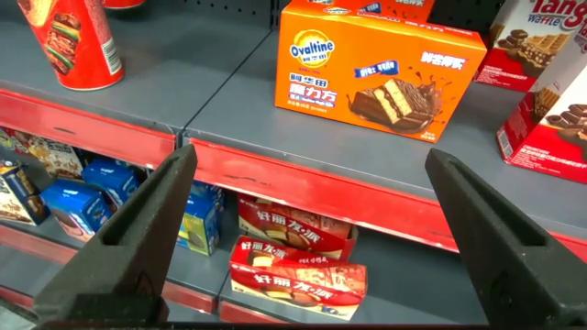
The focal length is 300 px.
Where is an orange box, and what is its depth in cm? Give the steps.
Pixel: (381, 68)
Edges: (279, 52), (465, 89)
Size in the image = √((465 − 279)² + (89 − 52)²) = 190 px
Physical size ≈ 17.7 cm
Depth = focal length × physical size ÷ size in the image = 300 × 17.7 ÷ 190 = 27.9 cm
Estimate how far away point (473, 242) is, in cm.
9.3
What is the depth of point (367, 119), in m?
0.32
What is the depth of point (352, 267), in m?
0.55
